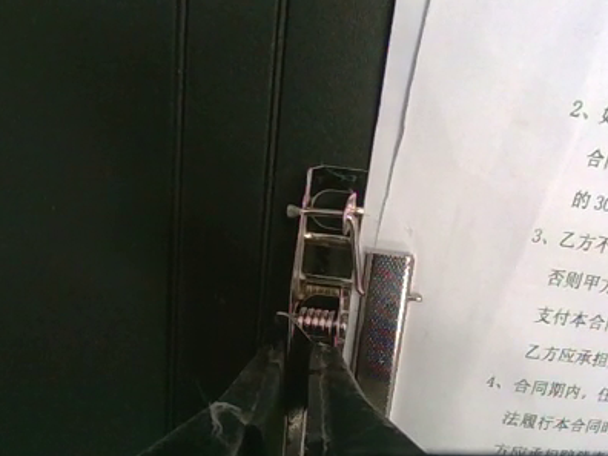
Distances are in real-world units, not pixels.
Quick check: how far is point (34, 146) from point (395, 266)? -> 3.1in.
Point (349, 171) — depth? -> 5.5in.
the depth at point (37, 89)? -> 5.4in.
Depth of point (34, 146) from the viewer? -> 5.6in.
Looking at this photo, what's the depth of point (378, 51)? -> 5.3in.
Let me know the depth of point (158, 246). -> 5.8in.
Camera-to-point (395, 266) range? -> 5.6in.
